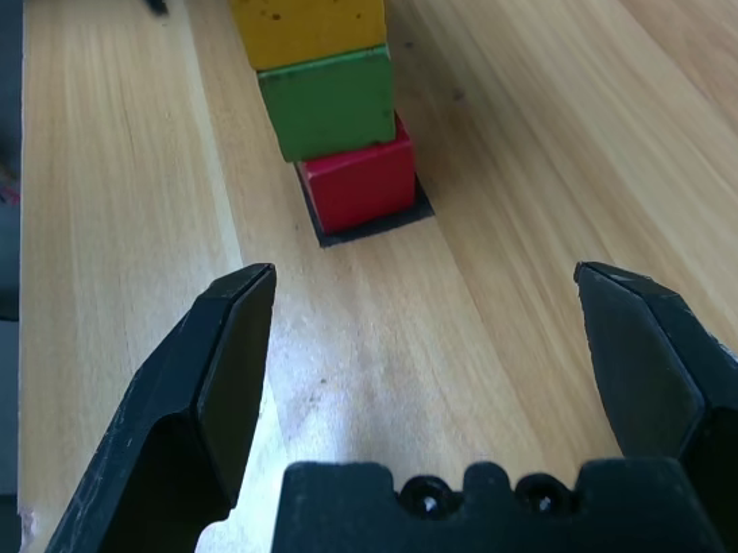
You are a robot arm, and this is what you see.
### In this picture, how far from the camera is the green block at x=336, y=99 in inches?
6.4

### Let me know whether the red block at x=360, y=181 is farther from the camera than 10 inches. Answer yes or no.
no

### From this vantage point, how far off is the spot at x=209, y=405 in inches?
3.3

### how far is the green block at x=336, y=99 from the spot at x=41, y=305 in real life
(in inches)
5.7

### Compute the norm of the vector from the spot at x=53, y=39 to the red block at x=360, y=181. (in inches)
8.4

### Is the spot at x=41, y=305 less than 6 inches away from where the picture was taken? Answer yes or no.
no

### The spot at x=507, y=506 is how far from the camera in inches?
2.4

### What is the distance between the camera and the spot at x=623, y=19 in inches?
10.3

